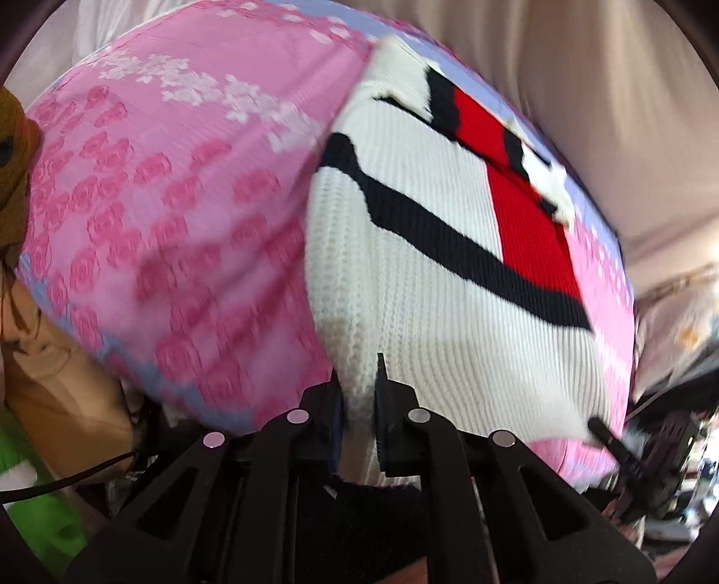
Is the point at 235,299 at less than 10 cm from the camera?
no
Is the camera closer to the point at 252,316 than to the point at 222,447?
no
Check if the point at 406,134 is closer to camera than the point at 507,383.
no
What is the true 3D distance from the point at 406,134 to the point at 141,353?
28.7 cm
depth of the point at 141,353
13.6 cm
